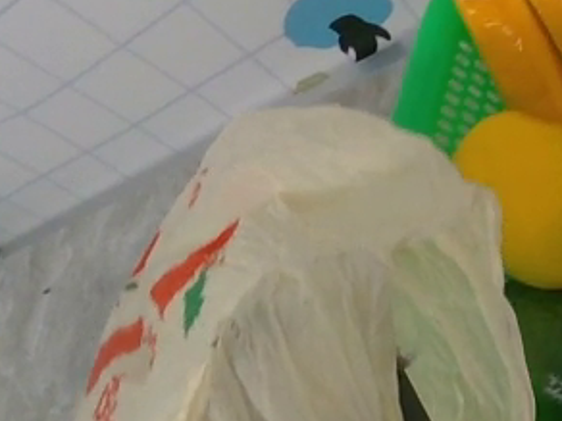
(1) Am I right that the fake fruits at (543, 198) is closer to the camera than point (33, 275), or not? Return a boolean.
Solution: true
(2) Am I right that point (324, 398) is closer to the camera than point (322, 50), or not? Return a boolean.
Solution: true
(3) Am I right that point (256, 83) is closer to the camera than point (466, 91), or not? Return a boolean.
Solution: false
